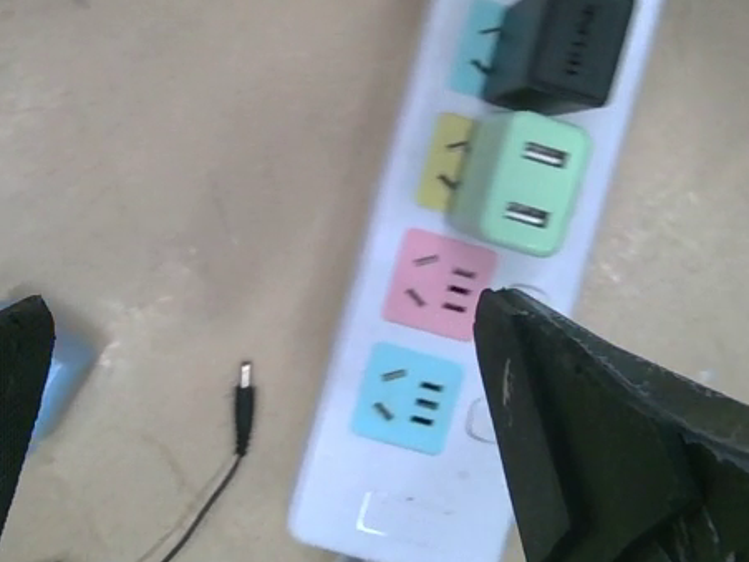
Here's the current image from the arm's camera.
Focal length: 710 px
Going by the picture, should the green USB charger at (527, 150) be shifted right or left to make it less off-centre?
left
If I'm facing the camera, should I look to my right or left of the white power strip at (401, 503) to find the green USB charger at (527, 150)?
left
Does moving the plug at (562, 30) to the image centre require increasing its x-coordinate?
no
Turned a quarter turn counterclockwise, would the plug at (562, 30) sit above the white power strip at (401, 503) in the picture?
yes
